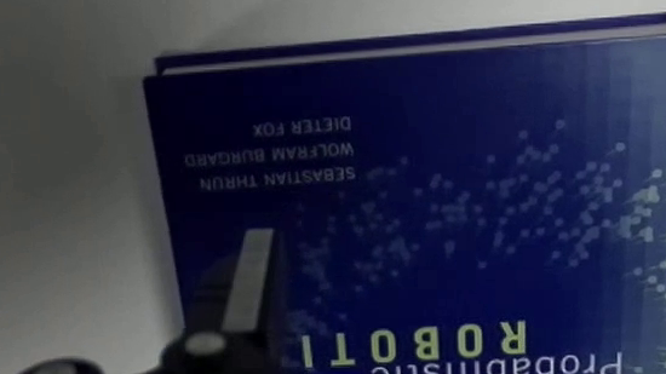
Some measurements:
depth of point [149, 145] approximately 34.3 cm
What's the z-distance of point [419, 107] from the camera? approximately 29.8 cm
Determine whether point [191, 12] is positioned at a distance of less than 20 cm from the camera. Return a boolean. false
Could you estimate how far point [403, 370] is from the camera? approximately 34.1 cm
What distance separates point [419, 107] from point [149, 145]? approximately 11.7 cm
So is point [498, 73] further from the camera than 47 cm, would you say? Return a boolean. false
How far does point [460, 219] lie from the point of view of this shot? approximately 31.4 cm
